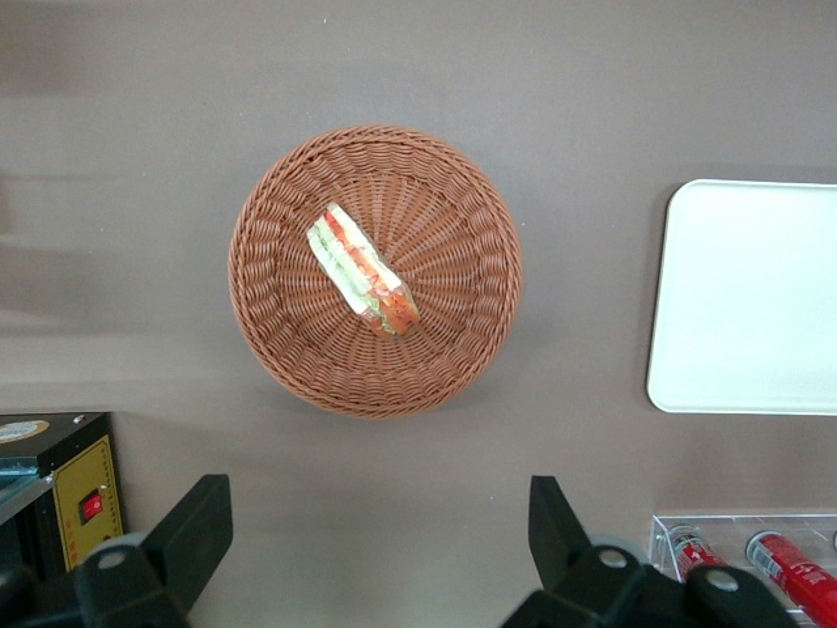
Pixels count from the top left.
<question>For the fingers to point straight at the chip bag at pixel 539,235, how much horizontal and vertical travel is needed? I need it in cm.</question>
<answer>I'd need a view that shows the chip bag, and this one doesn't.</answer>
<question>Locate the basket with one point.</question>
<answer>457,340</answer>
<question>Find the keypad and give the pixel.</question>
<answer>The camera can't see the keypad from here.</answer>
